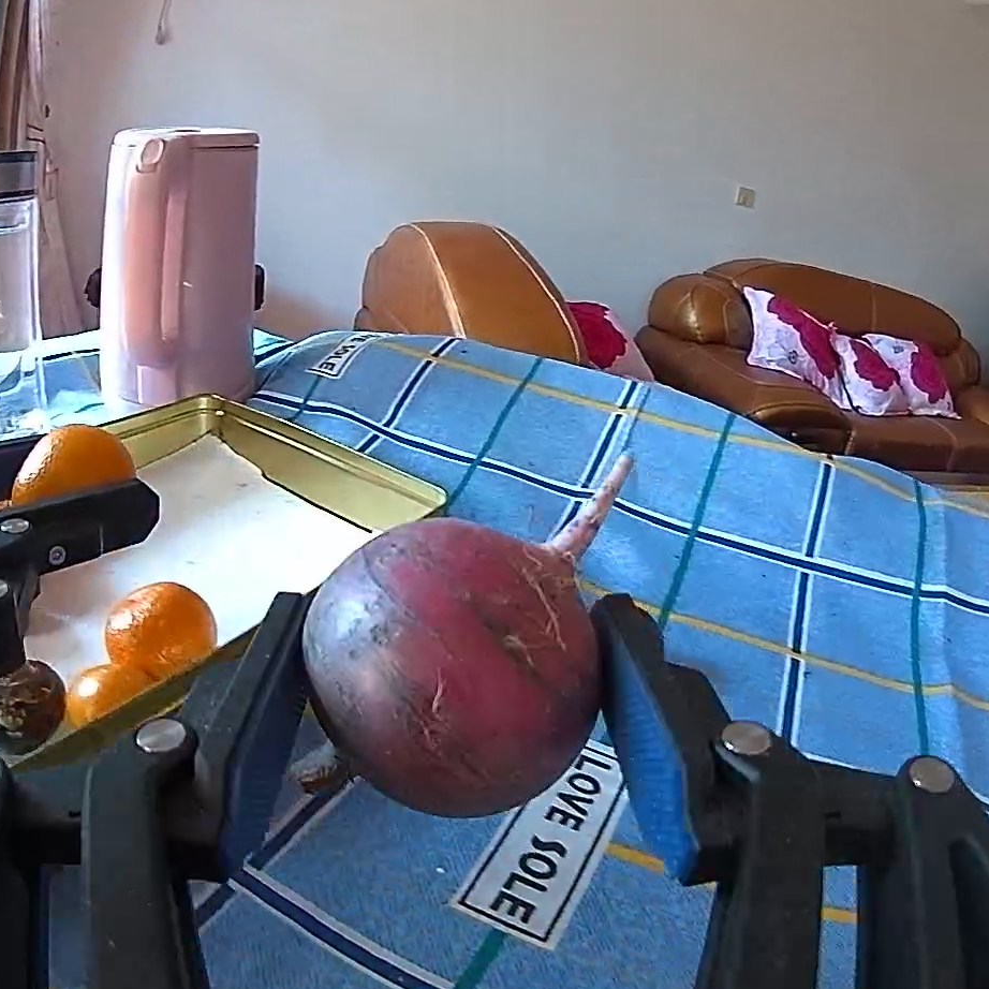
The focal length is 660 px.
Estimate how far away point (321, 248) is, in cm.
246.0
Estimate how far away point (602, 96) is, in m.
2.36
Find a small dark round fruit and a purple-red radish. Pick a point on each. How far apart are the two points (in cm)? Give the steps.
Small dark round fruit: at (14, 713), depth: about 17.6 cm
Purple-red radish: at (449, 640), depth: about 9.1 cm
Gap across the image: about 16.3 cm
Depth gap = 17.6 - 9.1 = 8.5 cm
Distance = sqrt(gap across the image^2 + depth gap^2) = sqrt(16.3^2 + 8.5^2) = 18.4 cm
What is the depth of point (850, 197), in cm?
265.2
